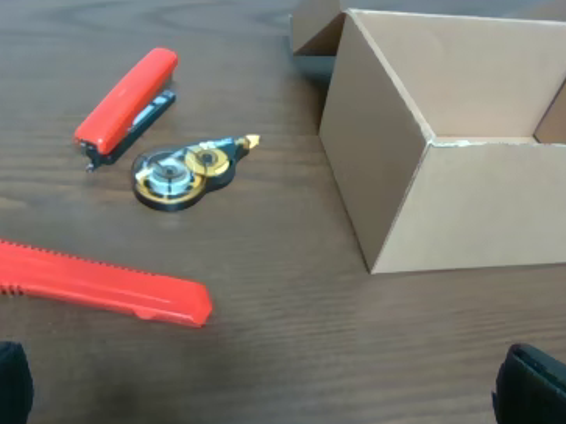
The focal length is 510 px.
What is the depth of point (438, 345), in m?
0.265
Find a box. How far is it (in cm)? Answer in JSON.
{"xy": [524, 151], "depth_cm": 23.8}
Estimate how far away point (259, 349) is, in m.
0.251
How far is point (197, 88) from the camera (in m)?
0.413
